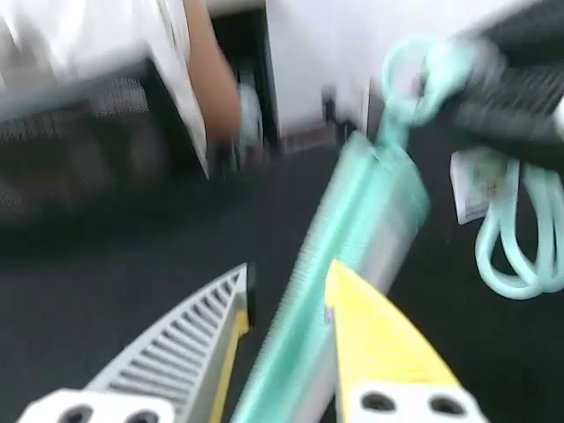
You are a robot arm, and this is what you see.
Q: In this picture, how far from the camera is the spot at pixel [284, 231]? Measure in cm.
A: The spot at pixel [284, 231] sits about 46.4 cm away.
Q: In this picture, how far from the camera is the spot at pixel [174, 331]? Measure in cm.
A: The spot at pixel [174, 331] sits about 9.9 cm away.
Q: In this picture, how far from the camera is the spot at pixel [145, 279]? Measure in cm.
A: The spot at pixel [145, 279] sits about 45.3 cm away.
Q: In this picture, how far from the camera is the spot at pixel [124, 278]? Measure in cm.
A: The spot at pixel [124, 278] sits about 46.2 cm away.
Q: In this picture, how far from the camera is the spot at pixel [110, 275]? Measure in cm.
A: The spot at pixel [110, 275] sits about 47.2 cm away.
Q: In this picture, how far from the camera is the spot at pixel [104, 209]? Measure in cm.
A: The spot at pixel [104, 209] sits about 54.9 cm away.
